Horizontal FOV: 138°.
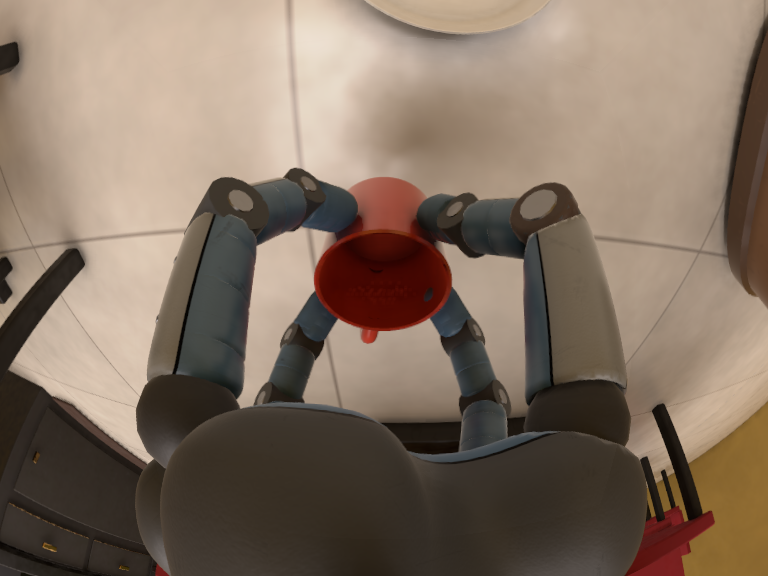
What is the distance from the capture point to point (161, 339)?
0.054m

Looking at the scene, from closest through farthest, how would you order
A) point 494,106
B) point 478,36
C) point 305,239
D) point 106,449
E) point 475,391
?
1. point 475,391
2. point 478,36
3. point 494,106
4. point 305,239
5. point 106,449

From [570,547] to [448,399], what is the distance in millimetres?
591

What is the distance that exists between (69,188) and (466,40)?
0.538 metres

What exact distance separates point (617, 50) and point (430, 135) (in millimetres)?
224

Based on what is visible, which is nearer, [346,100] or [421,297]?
[421,297]

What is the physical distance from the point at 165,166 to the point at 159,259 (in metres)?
0.147

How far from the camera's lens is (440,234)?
133mm

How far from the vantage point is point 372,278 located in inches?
8.31

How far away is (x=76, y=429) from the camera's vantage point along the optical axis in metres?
1.018

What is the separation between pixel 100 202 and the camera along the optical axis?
0.308 m

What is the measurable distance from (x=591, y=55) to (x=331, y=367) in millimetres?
555

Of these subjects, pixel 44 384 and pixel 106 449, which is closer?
pixel 44 384

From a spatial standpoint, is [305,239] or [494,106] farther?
[305,239]

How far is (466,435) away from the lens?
135mm

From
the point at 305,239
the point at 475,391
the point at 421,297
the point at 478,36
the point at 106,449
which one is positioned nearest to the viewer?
the point at 475,391

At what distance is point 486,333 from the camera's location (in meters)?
0.456

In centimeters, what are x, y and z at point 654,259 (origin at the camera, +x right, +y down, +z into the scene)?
(40.2, -4.2, 35.5)

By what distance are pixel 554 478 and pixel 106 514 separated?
2.333 m

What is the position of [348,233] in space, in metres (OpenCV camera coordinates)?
(-0.016, -0.024, 0.141)

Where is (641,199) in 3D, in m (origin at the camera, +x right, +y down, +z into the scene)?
(0.322, -0.111, 0.298)

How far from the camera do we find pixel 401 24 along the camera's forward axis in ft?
0.680

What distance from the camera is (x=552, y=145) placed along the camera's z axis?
0.272 m
